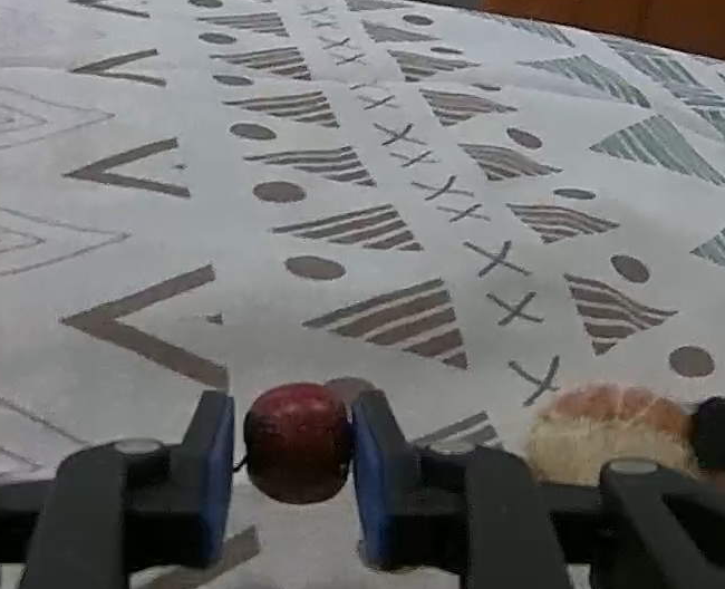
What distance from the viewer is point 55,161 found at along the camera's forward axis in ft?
0.900

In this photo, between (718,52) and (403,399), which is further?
(718,52)

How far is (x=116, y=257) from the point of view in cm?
23.8

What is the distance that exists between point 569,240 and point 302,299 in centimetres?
11.4

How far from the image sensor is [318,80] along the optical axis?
1.207 ft

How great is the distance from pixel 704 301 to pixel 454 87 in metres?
0.164

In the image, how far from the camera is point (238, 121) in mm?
324

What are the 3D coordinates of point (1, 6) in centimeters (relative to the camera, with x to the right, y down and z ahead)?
(-18.1, -14.3, 37.1)

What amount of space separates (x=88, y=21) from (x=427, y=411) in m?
0.269

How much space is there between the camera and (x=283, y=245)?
0.259m

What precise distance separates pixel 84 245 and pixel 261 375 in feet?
0.229

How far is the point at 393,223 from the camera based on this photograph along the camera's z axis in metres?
0.285

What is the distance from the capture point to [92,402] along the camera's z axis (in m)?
0.195

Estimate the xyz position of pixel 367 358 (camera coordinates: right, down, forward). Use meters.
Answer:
(0.001, 0.018, 0.231)

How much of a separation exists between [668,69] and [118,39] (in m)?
0.352

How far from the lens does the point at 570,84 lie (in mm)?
428

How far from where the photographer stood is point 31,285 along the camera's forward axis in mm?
220

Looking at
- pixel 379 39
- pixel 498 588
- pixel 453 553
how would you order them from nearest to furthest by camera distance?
pixel 498 588, pixel 453 553, pixel 379 39

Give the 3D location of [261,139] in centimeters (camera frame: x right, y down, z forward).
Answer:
(-3.9, -5.9, 31.4)

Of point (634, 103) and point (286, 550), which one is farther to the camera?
point (634, 103)

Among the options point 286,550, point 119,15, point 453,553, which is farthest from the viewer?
point 119,15

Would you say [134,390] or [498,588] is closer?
[498,588]

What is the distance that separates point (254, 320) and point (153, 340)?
0.029 metres
